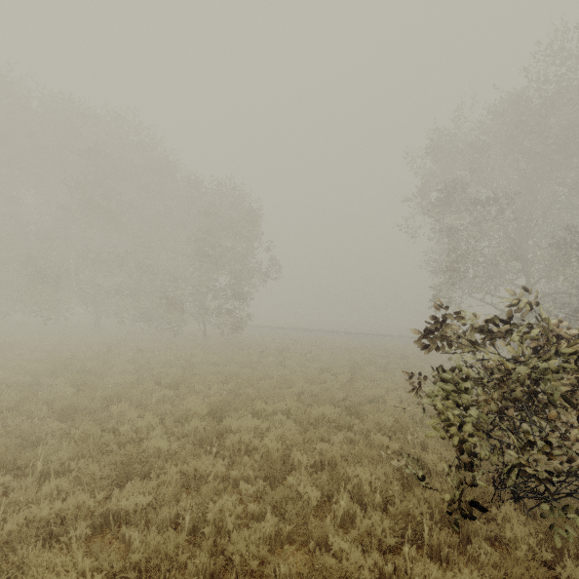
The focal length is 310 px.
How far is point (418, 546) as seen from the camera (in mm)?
4528

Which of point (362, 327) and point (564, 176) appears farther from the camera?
point (362, 327)

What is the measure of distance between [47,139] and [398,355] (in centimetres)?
2858

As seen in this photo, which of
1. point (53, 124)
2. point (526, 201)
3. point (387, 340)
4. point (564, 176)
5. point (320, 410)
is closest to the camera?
point (320, 410)

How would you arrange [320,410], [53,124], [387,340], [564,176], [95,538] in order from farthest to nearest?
1. [387,340]
2. [53,124]
3. [564,176]
4. [320,410]
5. [95,538]

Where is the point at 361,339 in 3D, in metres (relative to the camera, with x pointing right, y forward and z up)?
(7.38, 31.95, -5.21)

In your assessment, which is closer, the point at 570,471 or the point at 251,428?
the point at 570,471

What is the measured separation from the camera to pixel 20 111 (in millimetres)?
20858

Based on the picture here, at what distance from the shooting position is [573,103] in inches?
616

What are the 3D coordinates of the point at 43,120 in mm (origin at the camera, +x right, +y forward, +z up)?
(-16710, 21535, 11451)

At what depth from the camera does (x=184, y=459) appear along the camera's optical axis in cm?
567

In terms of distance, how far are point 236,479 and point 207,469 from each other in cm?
63

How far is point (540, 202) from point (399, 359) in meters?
14.5

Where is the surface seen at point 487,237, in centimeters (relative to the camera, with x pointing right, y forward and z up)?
(1208, 1897, 314)

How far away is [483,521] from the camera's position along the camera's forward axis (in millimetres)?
4805

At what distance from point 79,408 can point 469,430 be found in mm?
8669

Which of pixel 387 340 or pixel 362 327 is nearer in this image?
pixel 387 340

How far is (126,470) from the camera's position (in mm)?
5362

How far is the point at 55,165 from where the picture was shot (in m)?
22.1

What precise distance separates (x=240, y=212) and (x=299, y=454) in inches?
777

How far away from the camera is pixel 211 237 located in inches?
856

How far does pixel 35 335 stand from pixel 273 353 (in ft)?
48.2

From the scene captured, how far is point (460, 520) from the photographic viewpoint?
4.59 m
